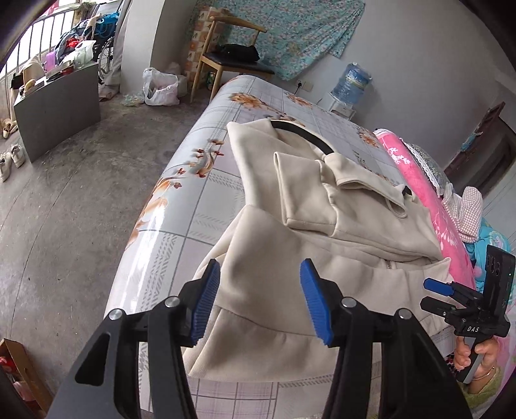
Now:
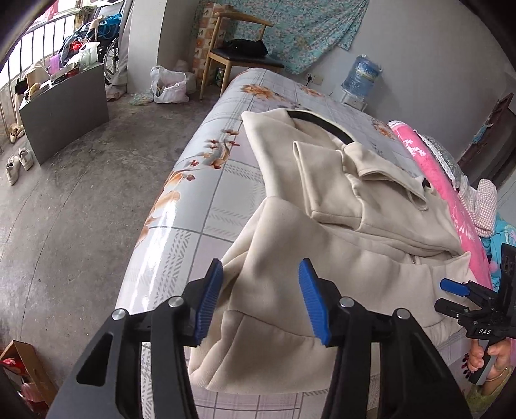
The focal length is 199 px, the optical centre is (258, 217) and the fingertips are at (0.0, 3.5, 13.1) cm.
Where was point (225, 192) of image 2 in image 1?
[208, 200]
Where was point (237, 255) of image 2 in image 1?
[216, 257]
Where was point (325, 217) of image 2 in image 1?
[300, 224]
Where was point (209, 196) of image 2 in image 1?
[194, 203]
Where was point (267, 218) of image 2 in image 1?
[243, 225]
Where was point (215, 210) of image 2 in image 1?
[199, 216]
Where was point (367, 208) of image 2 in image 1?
[342, 216]
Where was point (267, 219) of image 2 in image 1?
[243, 225]
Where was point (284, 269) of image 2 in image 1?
[258, 271]
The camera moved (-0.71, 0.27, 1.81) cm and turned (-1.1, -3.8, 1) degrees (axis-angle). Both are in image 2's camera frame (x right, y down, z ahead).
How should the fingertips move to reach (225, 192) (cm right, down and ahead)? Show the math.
In image 1: (208, 200)
Lens distortion: small
With the camera's turn undone = (208, 200) rotated by (1.1, 3.8, -1) degrees = (221, 197)
Shift in y = 197 − 192 = 5 px, too small to triangulate
Estimated depth ≈ 18.6 cm
Right of the camera = (x − centre x) × depth / focal length = (225 − 258) × 18.6 / 199 = -3.1 cm
Down from the camera = (y − centre y) × depth / focal length = (192 − 217) × 18.6 / 199 = -2.3 cm
Offset = (right, down, depth) − fingertips = (-3.1, -2.3, 18.6) − (0.0, 3.5, 13.1) = (-3.1, -5.8, 5.5) cm
Between the fingers? no
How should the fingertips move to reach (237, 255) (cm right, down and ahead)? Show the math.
In image 1: (216, 257)
Lens distortion: small
With the camera's turn undone = (216, 257) rotated by (1.1, 3.8, -1) degrees = (230, 253)
Shift in x = 230 − 237 = -7 px, too small to triangulate
Estimated depth ≈ 13.8 cm
Right of the camera = (x − centre x) × depth / focal length = (237 − 258) × 13.8 / 199 = -1.5 cm
Down from the camera = (y − centre y) × depth / focal length = (255 − 217) × 13.8 / 199 = 2.6 cm
Offset = (right, down, depth) − fingertips = (-1.5, 2.6, 13.8) − (0.0, 3.5, 13.1) = (-1.5, -0.9, 0.7) cm
Between the fingers? maybe
